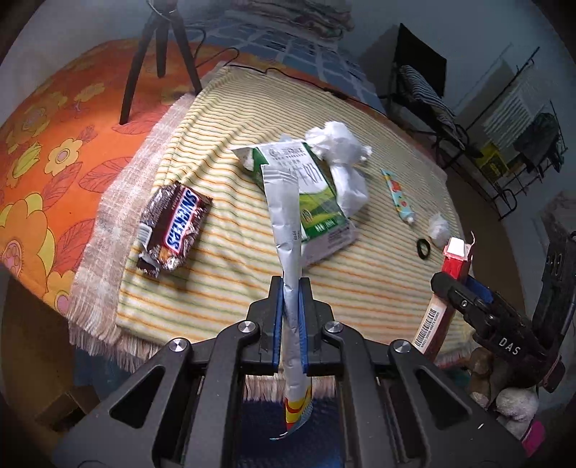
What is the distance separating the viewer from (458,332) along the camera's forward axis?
26.8cm

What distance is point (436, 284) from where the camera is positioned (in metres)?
0.161

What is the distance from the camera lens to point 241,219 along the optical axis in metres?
0.206

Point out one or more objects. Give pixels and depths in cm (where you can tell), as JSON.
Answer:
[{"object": "orange floral sheet", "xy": [54, 144]}, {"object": "long flat silver sachet wrapper", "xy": [284, 223], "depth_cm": 10.5}, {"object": "green carton", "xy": [317, 202], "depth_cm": 21.9}, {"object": "tripod", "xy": [158, 54]}, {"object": "striped blanket", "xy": [223, 281], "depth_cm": 17.6}]

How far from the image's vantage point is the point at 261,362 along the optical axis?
0.212 ft

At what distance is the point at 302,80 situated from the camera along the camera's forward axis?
44.5 cm

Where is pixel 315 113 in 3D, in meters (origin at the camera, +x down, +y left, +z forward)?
(-0.201, -0.048, 0.350)

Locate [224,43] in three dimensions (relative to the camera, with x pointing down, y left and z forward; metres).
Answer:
(-0.615, 0.213, 0.522)

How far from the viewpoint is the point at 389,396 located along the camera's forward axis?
0.053 m

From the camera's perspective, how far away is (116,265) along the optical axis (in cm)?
14.2

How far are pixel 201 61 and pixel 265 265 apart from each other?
1.506 ft

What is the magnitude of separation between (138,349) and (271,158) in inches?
8.38

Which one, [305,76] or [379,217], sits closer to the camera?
[379,217]

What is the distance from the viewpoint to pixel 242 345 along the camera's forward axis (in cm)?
7.0

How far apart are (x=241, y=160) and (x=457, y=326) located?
42.0cm

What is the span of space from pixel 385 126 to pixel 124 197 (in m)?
0.519

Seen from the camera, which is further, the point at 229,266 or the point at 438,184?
the point at 438,184

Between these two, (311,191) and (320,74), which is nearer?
(311,191)
